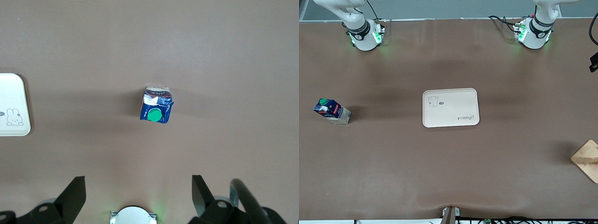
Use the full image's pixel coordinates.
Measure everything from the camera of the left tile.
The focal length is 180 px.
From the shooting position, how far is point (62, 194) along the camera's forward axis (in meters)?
0.119

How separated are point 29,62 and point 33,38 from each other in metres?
0.077

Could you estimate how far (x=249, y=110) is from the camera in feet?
2.060

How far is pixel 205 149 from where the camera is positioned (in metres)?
0.665

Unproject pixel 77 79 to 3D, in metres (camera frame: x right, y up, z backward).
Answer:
(-0.246, 0.112, -0.608)

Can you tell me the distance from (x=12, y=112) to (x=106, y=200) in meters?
0.479

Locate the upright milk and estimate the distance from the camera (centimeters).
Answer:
(156, 105), 41.9 centimeters

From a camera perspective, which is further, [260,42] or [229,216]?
[260,42]

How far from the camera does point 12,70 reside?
60.2 cm

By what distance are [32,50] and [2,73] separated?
0.437 ft

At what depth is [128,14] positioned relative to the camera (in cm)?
55.7

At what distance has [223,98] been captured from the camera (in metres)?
0.620

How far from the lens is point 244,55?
58.4cm

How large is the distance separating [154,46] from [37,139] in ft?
1.761

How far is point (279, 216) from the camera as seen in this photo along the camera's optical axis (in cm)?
9.0

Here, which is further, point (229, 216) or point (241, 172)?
point (241, 172)

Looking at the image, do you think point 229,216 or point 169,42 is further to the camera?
point 169,42

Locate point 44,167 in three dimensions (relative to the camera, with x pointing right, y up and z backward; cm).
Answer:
(-41.1, -21.1, -69.1)
